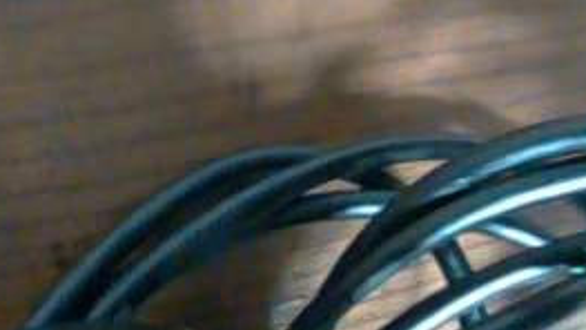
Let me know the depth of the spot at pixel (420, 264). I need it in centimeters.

13.3cm

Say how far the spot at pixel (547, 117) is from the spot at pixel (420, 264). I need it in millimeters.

40mm

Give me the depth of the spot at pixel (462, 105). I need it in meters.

0.136m

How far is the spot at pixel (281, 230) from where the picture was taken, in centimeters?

11.9cm

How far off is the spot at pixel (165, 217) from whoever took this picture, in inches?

4.2in

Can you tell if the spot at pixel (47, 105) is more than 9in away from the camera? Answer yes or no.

no

